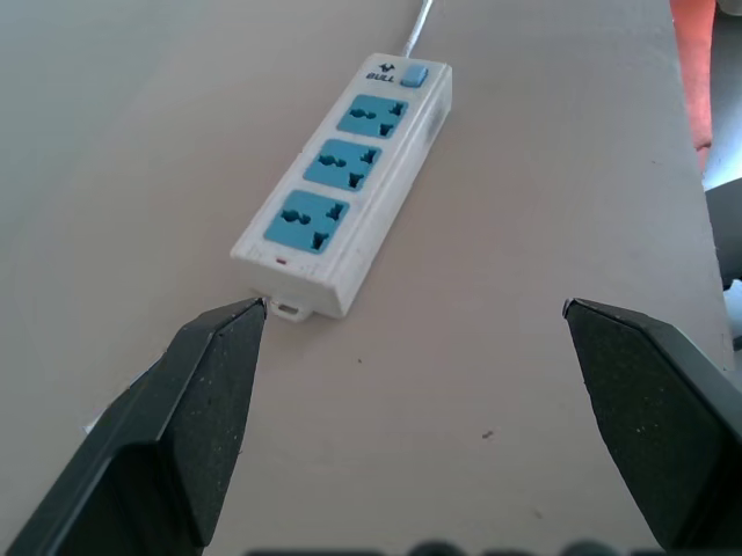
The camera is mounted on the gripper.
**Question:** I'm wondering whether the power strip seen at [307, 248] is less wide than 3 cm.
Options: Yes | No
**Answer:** No

